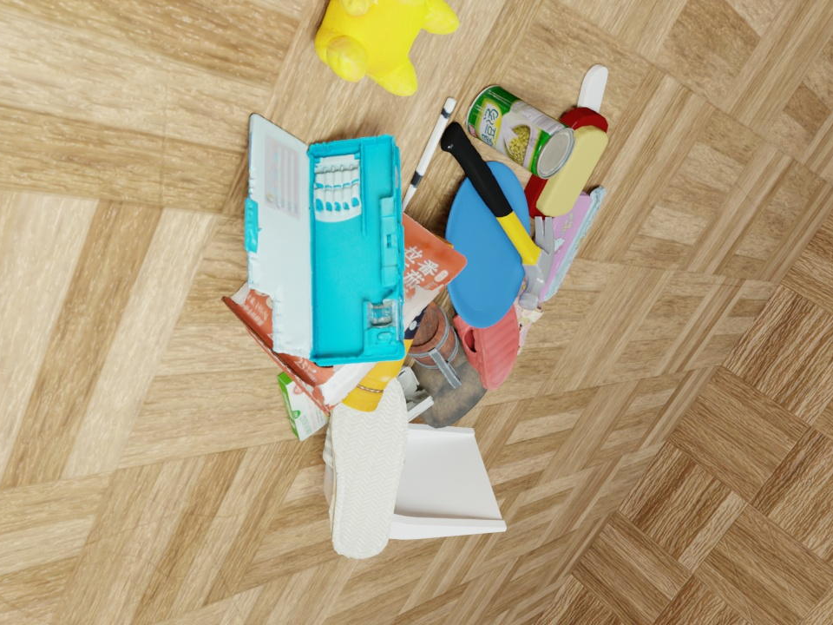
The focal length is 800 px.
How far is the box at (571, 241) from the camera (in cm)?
131.1
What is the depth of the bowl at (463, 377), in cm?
126.5
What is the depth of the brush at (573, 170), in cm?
114.4
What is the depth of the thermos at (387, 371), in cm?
99.0
